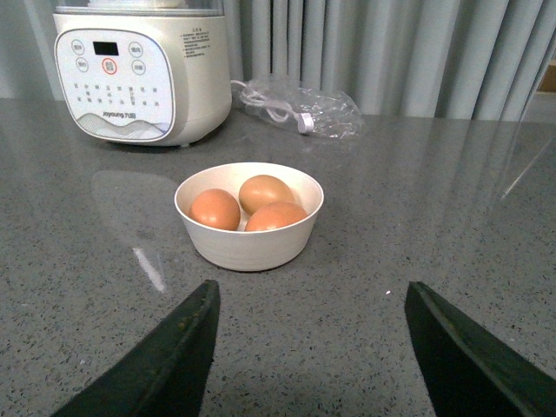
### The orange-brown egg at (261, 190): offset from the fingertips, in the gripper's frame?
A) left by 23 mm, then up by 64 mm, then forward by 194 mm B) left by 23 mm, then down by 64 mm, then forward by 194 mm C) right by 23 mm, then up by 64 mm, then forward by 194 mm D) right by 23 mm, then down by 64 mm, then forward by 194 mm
B

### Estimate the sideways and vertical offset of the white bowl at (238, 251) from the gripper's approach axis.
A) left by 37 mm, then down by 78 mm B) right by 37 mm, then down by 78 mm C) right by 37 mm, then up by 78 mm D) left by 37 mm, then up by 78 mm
A

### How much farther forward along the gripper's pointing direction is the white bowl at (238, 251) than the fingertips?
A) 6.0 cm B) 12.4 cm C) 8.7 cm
B

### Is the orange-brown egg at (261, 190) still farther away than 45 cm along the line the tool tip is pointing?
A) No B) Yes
A

